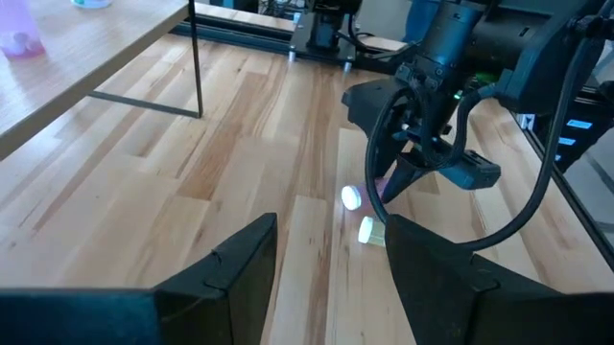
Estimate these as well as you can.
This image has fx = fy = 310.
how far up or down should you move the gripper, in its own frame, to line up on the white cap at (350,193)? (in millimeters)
79 millimeters down
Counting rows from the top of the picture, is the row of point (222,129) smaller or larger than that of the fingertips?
smaller
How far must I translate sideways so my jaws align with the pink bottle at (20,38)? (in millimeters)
201 millimeters left
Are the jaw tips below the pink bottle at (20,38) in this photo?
yes
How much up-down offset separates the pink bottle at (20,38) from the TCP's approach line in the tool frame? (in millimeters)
71 millimeters up
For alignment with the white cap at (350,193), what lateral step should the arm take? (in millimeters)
35 millimeters right
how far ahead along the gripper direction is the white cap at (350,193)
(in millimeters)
217 millimeters
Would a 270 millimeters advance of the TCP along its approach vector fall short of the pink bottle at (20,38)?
no
